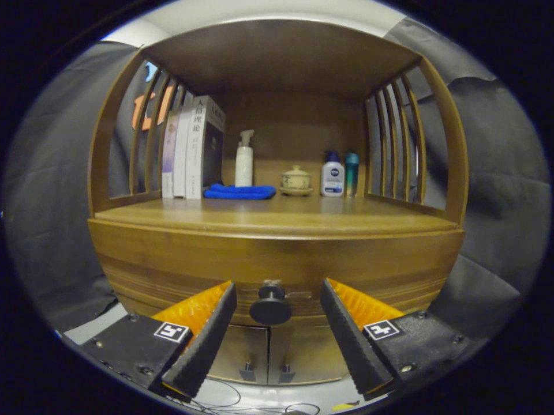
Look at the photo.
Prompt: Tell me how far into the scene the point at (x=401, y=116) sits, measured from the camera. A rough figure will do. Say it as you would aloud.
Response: two hundred seventy-nine millimetres

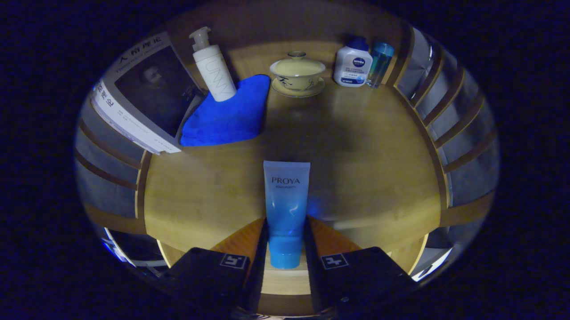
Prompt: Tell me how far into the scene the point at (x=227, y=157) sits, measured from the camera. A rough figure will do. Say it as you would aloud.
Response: one hundred seventy-two millimetres

